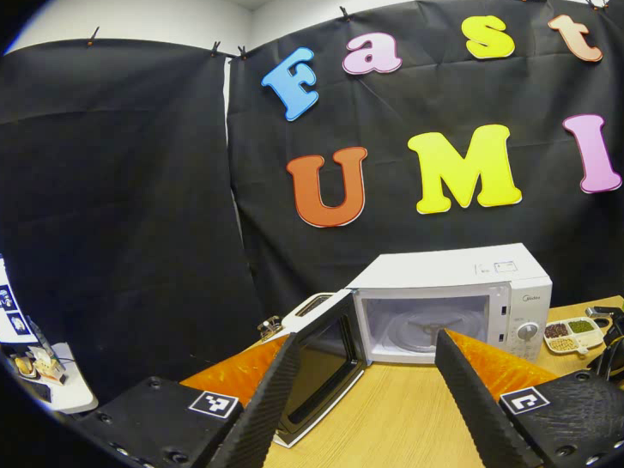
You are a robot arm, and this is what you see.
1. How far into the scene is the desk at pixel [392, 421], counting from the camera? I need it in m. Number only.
0.375
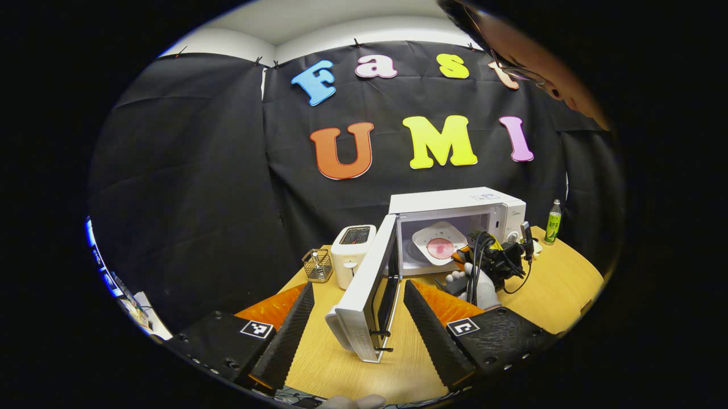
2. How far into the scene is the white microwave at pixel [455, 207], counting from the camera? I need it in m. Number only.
0.421
